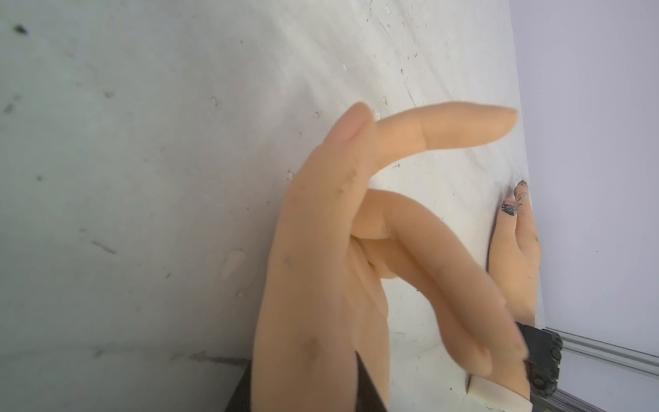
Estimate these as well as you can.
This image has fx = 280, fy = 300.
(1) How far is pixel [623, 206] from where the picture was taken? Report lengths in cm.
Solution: 46.5 cm
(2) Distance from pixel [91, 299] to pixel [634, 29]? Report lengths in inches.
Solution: 20.4 in
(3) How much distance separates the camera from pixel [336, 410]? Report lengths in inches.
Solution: 2.2 in
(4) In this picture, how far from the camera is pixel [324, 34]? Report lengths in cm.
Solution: 12.2 cm
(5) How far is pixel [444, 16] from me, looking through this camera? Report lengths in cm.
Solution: 21.5 cm
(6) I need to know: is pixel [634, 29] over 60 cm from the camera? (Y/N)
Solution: N
